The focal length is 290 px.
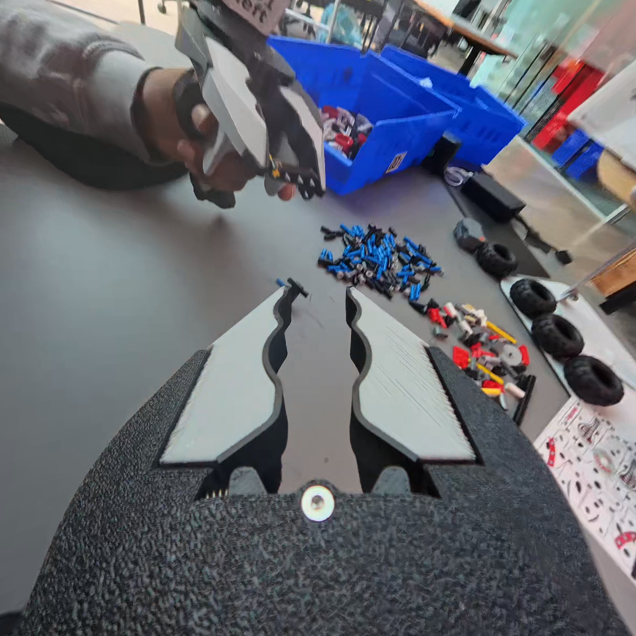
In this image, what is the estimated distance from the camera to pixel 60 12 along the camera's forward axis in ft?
0.816

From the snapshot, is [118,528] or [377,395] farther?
[377,395]

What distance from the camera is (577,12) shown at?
3.640 metres

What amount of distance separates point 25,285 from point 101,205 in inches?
3.97

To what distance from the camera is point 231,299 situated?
0.251 m

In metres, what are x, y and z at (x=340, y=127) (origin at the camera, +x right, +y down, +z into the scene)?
(0.043, -0.344, 0.520)

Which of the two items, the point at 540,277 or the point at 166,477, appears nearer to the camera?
the point at 166,477

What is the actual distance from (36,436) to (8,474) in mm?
19

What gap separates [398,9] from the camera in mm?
2525

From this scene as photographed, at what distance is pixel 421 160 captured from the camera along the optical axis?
545 mm

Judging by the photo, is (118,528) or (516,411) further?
(516,411)

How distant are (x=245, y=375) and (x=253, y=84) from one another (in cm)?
22.1

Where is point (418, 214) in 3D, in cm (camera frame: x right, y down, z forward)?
(15.8, -16.0, 44.3)

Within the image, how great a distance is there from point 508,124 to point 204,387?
0.809m

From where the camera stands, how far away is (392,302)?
1.019 feet

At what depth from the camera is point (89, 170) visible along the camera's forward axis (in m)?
0.270

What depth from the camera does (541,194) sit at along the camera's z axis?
115.95 inches

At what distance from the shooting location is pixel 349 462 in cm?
20.2

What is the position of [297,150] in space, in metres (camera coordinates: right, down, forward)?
(-0.013, -0.110, 0.190)

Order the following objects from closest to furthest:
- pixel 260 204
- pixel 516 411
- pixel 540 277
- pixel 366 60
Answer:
pixel 516 411 < pixel 260 204 < pixel 540 277 < pixel 366 60

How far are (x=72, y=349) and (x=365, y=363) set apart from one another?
203mm

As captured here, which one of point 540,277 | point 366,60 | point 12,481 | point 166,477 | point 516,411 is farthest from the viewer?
point 366,60

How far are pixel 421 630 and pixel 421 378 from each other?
0.176 ft
